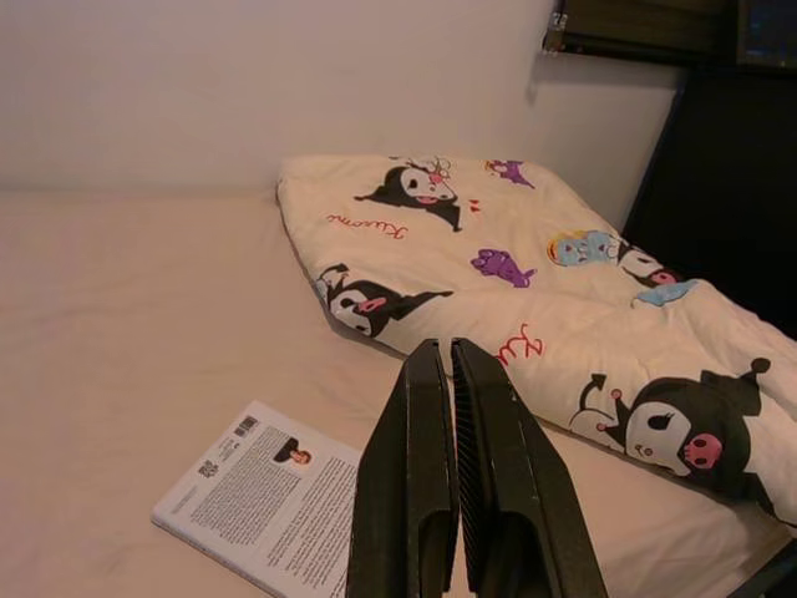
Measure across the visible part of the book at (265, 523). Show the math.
True size ≈ 14.8 cm
Edges: (236, 572), (321, 433)
Apparent size = sqrt((321 - 236)^2 + (572 - 433)^2) = 163 px
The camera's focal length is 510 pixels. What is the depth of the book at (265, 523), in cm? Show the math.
Distance = focal length * true size / apparent size = 510 * 14.8 / 163 = 46.3 cm
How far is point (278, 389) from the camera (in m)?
0.614
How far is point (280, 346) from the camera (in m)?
0.681
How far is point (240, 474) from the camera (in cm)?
48.7
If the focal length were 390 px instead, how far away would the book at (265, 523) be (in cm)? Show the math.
Distance = focal length * true size / apparent size = 390 * 14.8 / 163 = 35.4 cm
